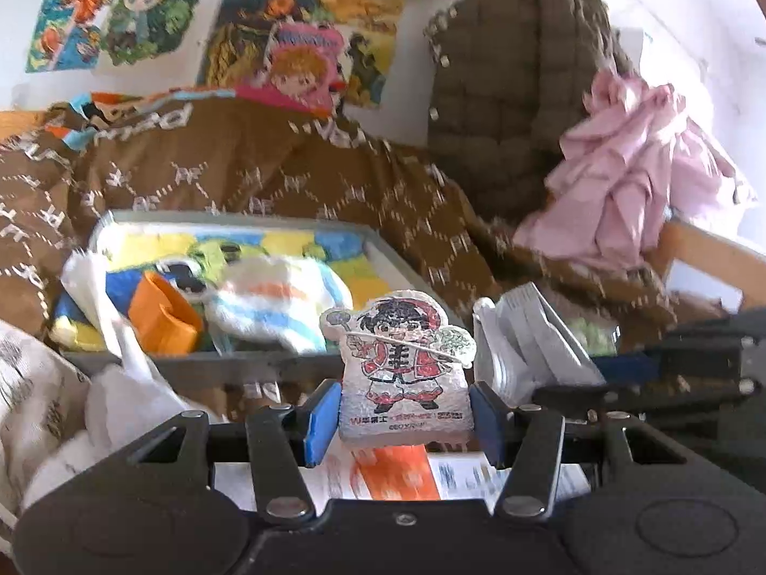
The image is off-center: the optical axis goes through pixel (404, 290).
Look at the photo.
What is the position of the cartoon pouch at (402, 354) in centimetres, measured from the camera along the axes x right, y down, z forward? (-0.2, 2.6, 17.3)
